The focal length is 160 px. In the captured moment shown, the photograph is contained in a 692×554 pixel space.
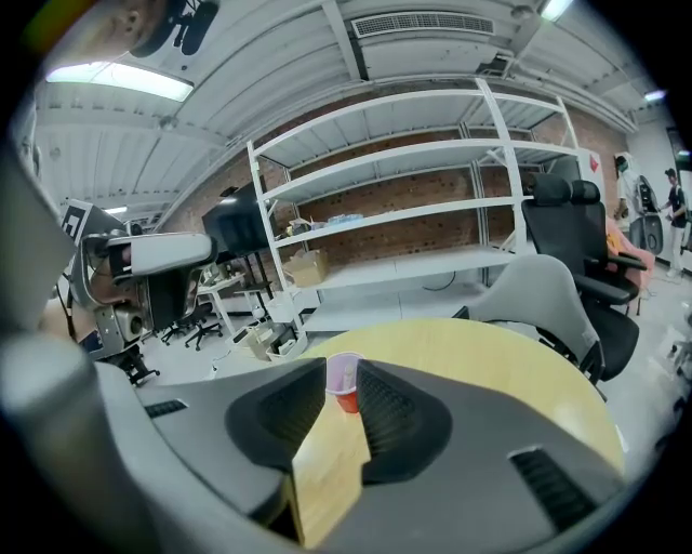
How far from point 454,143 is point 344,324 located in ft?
4.938

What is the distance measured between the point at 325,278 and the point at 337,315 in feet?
1.286

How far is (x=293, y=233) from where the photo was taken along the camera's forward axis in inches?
46.41

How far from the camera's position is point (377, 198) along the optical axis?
1.474 meters

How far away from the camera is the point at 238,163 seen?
63.15 inches

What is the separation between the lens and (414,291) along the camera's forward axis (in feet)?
5.059

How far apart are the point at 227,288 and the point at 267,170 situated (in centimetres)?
184.3

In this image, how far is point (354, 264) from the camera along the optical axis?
1.544m

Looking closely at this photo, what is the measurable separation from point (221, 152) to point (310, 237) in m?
1.959

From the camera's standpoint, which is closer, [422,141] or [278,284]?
[422,141]

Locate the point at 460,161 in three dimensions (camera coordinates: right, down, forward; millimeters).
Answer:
(959, -969, 1046)

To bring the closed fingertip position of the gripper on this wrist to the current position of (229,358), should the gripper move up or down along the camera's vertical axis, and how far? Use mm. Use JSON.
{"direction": "down", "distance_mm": 775}

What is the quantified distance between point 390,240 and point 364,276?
61.3cm

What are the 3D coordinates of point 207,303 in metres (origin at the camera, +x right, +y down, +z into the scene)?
(-1.905, 0.373, 1.810)

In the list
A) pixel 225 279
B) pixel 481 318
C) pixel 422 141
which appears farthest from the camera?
pixel 225 279

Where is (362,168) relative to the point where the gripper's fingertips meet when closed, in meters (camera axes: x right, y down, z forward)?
(0.117, -0.793, 0.889)

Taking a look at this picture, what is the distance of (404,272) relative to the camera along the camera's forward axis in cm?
105.8

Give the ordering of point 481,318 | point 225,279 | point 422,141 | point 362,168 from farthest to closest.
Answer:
point 225,279, point 422,141, point 362,168, point 481,318

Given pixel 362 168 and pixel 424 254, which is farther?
pixel 424 254

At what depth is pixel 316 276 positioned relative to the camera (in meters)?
1.178

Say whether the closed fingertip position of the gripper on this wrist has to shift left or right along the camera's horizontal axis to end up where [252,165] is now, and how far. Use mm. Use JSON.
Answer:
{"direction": "left", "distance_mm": 716}

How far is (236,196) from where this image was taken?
132.5cm

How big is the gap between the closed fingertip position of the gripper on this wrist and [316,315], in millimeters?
1493

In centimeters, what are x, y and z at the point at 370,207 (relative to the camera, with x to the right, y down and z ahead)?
(23.0, -67.4, 151.4)

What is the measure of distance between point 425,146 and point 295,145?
0.980 meters

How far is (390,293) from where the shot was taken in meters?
1.615

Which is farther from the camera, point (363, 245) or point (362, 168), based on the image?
point (363, 245)
